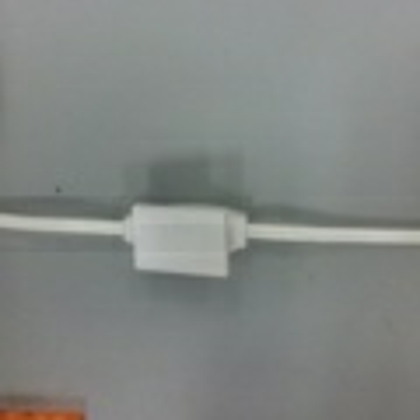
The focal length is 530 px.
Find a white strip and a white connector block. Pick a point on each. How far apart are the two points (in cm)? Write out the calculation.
White strip: pixel (299, 232), depth: about 25.0 cm
White connector block: pixel (173, 239), depth: about 23.7 cm
Difference across the image: about 5.8 cm
Depth difference = 25.0 - 23.7 = 1.3 cm
Total distance = sqrt(difference across the image^2 + depth difference^2) = sqrt(5.8^2 + 1.3^2) = 5.9 cm
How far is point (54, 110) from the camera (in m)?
0.249
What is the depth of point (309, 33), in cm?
23.7
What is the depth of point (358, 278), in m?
0.265
